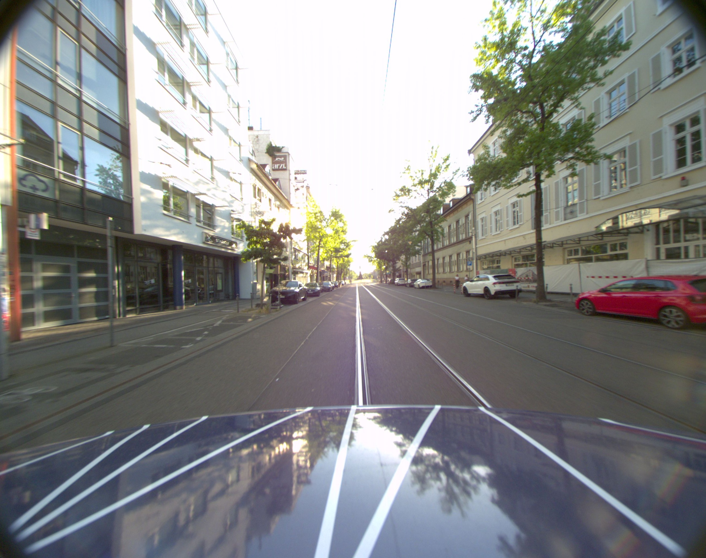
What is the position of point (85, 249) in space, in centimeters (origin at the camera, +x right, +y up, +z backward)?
(-1050, 126, -969)

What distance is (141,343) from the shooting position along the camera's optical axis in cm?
715

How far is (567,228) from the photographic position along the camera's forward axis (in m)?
16.4

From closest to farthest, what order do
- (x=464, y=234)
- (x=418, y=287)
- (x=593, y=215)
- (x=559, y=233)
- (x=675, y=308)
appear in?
(x=675, y=308) → (x=593, y=215) → (x=559, y=233) → (x=464, y=234) → (x=418, y=287)

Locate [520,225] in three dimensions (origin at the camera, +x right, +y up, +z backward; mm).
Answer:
(14087, 4760, -21075)

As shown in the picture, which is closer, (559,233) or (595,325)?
(595,325)

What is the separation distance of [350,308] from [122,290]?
10519mm

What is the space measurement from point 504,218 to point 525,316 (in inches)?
668

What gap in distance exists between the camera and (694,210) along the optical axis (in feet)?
29.3

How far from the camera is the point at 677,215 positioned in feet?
29.7

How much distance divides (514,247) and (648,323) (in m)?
16.2

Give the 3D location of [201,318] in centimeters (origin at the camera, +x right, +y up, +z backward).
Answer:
(-724, -171, -1176)

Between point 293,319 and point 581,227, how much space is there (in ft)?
59.1

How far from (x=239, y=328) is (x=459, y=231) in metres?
32.5

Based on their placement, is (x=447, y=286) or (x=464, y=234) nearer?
(x=464, y=234)

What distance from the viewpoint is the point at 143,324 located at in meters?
10.0

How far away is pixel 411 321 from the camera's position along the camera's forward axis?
9.32m

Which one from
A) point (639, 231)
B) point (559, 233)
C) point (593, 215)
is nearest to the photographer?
point (639, 231)

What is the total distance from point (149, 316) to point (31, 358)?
6.47 m

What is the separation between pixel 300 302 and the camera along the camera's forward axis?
64.9 feet

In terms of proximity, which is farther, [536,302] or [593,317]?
[536,302]

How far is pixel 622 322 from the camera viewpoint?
27.9 ft

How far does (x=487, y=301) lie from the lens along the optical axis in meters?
16.5
